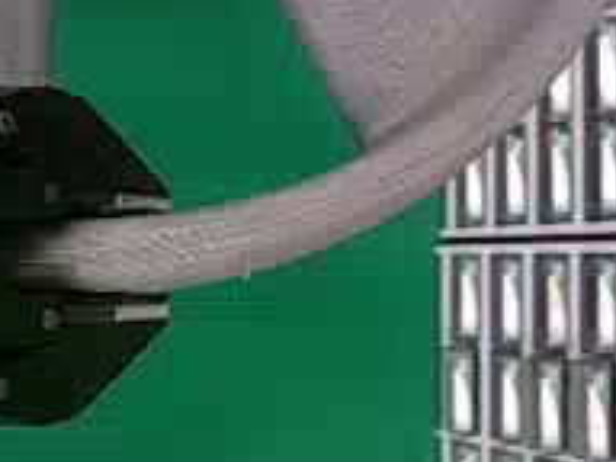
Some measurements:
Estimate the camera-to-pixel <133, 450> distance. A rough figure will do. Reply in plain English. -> The camera sees pixel <133, 450> at a depth of 453 millimetres.
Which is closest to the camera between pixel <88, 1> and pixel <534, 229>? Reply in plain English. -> In this photo, of pixel <88, 1> and pixel <534, 229>, the one closer to the camera is pixel <88, 1>.
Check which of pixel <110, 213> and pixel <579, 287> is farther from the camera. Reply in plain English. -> Of pixel <110, 213> and pixel <579, 287>, the more remote from the camera is pixel <579, 287>.
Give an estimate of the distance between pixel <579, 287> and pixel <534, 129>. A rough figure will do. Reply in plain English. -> A straight line from pixel <579, 287> to pixel <534, 129> would be 133 millimetres long.
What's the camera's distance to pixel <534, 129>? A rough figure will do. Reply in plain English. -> The z-distance from the camera to pixel <534, 129> is 536 millimetres.
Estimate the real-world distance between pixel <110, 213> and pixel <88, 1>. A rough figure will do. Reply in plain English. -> The distance separating pixel <110, 213> and pixel <88, 1> is roughly 360 millimetres.
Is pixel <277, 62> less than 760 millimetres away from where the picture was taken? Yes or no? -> yes
